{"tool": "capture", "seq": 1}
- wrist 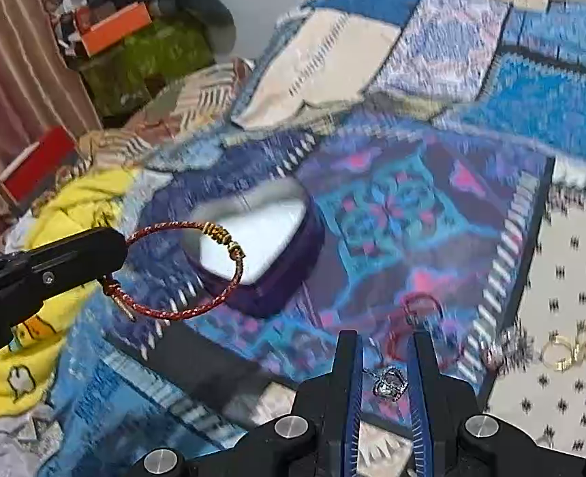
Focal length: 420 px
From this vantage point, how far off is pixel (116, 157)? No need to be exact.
92cm
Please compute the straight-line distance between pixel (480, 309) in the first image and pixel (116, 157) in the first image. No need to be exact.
90cm
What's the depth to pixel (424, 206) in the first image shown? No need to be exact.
28cm
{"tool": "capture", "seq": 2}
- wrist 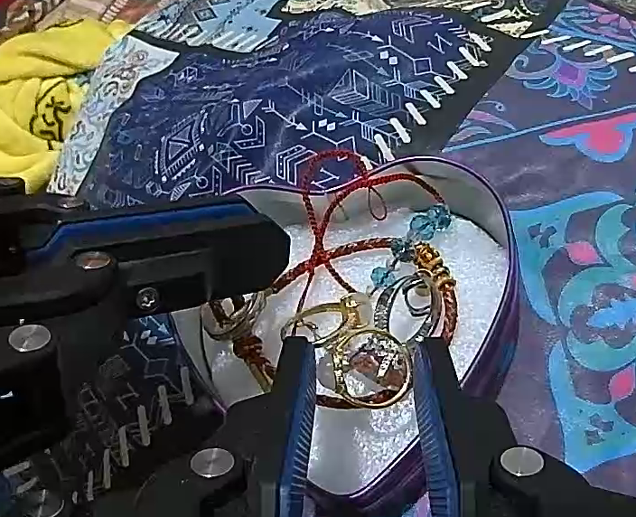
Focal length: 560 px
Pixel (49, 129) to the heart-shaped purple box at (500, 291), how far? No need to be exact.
40cm
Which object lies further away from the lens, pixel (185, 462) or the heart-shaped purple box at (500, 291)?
The heart-shaped purple box at (500, 291)
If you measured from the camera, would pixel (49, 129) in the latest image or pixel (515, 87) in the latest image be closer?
Pixel (515, 87) in the latest image
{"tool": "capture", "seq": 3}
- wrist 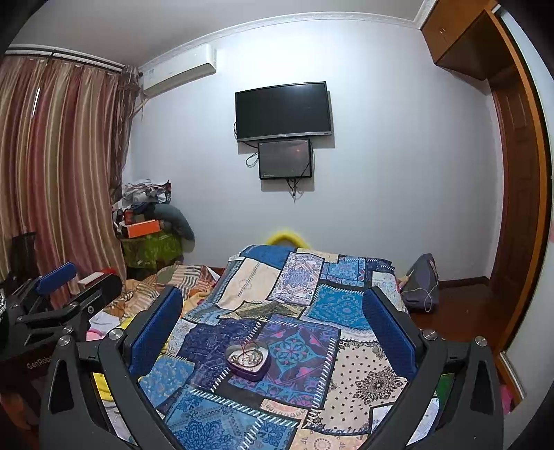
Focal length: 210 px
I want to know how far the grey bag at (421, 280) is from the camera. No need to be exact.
127cm
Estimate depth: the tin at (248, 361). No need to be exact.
40cm
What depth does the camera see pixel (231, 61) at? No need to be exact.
147cm
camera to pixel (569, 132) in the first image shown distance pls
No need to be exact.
40cm
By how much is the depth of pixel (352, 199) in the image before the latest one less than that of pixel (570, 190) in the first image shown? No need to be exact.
9cm
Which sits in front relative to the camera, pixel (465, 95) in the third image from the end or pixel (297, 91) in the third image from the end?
Pixel (465, 95) in the third image from the end
